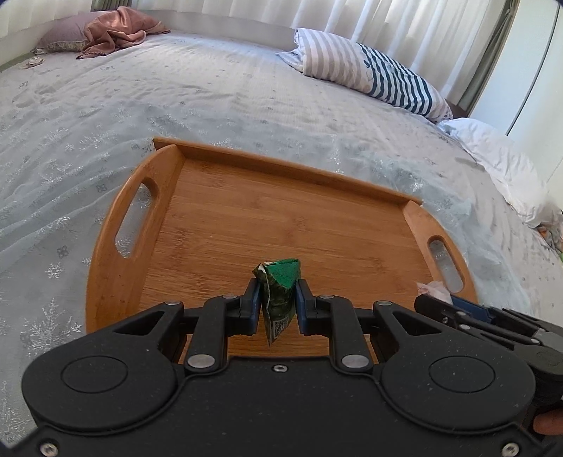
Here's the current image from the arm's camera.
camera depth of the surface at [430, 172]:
57 centimeters
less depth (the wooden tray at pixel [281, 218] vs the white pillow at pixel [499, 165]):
the wooden tray
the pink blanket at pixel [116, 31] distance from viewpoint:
61 centimeters
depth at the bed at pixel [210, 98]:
45 centimeters
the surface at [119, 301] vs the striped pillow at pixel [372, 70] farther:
the striped pillow at pixel [372, 70]
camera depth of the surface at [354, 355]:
6 centimeters
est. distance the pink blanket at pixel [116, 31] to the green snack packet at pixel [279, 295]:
105 centimeters
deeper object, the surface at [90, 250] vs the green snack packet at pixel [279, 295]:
the surface at [90, 250]
